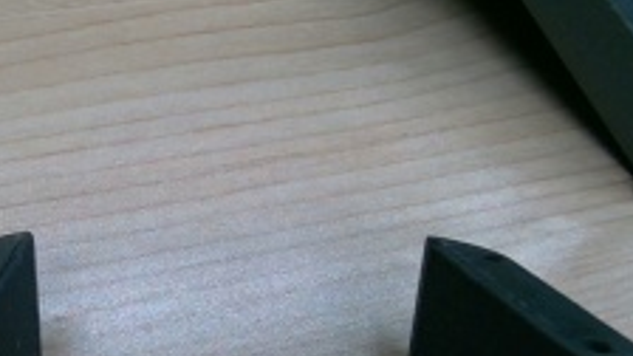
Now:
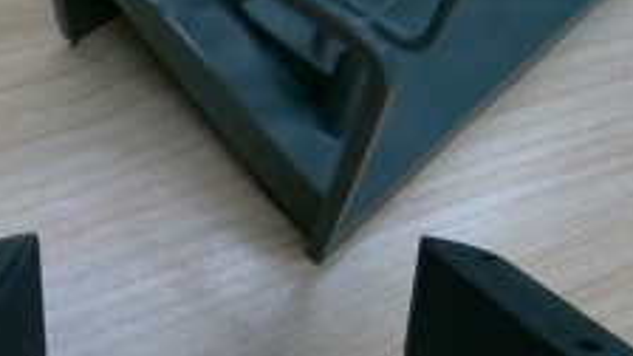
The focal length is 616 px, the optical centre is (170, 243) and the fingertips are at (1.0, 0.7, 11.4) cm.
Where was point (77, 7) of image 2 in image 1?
out of view
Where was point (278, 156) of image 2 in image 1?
out of view
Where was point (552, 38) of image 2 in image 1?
out of view
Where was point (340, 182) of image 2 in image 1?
out of view
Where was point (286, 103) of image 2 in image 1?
out of view
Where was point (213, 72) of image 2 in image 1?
out of view
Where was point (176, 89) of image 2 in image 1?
[477, 12]
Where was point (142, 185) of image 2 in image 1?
[442, 104]
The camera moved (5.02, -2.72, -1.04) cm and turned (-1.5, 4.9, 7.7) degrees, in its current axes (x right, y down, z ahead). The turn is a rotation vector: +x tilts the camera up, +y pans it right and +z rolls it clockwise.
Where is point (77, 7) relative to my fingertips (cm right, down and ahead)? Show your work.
In image 1: out of view, so can't triangulate
Estimated depth ≈ 16.0 cm
Right of the camera = (x - centre x) · depth / focal length = (77 - 170) · 16.0 / 616 = -2.4 cm
Down from the camera = (y - centre y) · depth / focal length = (7 - 243) · 16.0 / 616 = -6.1 cm
From the fingertips = (right, down, depth) - fingertips = (-2.4, -6.1, 16.0) - (1.0, 0.7, 11.4) = (-3.4, -6.8, 4.6) cm
Would closing now pinch that exact spot? no
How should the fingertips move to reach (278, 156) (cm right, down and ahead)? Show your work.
In image 1: out of view, so can't triangulate
Estimated depth ≈ 13.0 cm
Right of the camera = (x - centre x) · depth / focal length = (278 - 170) · 13.0 / 616 = 2.3 cm
Down from the camera = (y - centre y) · depth / focal length = (156 - 243) · 13.0 / 616 = -1.8 cm
From the fingertips = (right, down, depth) - fingertips = (2.3, -1.8, 13.0) - (1.0, 0.7, 11.4) = (1.3, -2.5, 1.6) cm
Would closing now pinch that exact spot? no
